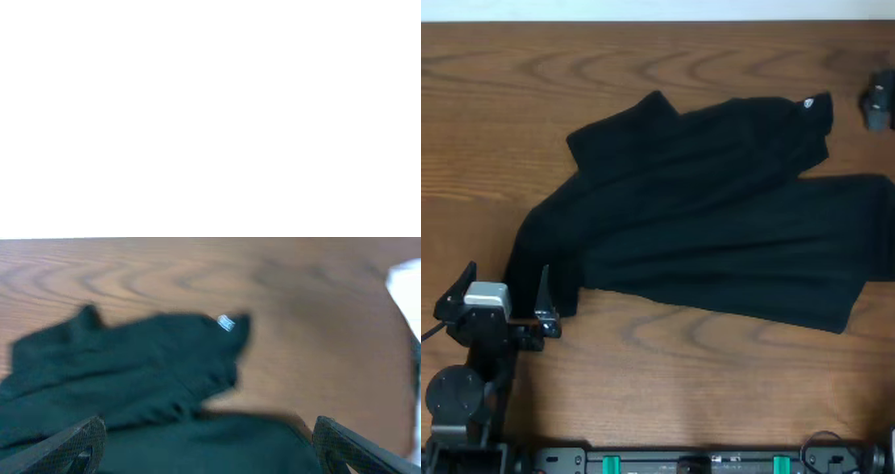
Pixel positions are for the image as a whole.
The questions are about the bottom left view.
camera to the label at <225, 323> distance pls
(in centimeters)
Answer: 34.6cm
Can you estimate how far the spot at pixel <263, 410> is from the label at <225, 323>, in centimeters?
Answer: 14.7cm
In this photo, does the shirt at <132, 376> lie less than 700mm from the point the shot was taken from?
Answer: Yes
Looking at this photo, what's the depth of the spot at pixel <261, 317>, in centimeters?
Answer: 34.0cm
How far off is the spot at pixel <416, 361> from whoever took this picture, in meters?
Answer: 0.290m
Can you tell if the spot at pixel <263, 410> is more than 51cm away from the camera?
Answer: No
